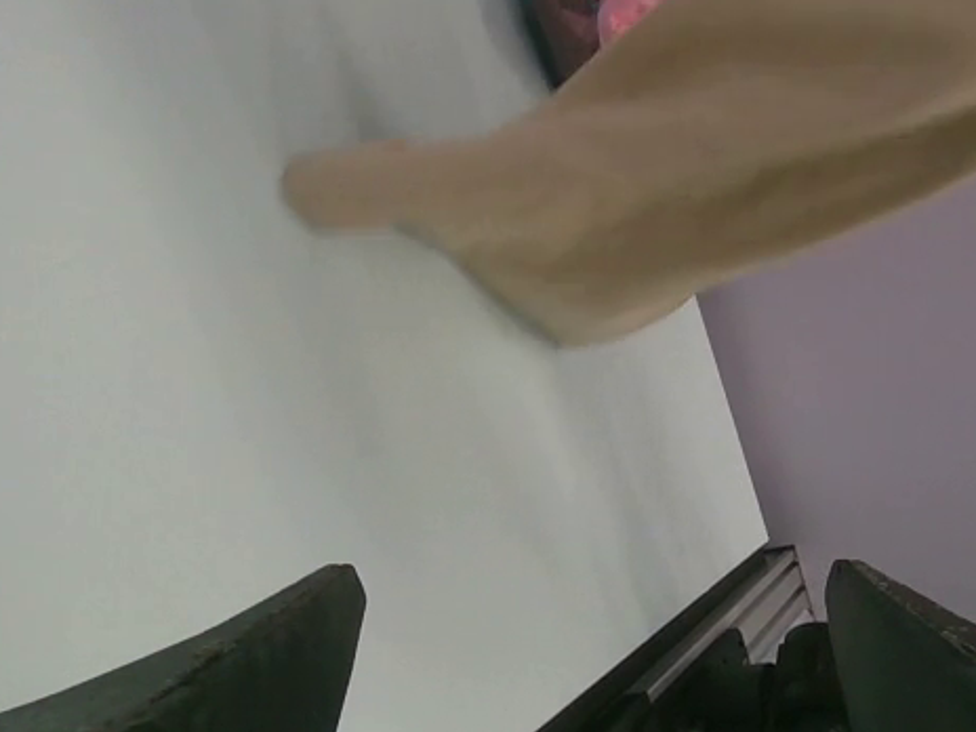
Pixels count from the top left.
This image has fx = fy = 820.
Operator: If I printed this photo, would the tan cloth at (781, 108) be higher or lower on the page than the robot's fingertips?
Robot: higher
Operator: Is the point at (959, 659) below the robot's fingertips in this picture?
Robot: yes
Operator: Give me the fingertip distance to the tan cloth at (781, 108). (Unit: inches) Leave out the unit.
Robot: 12.5
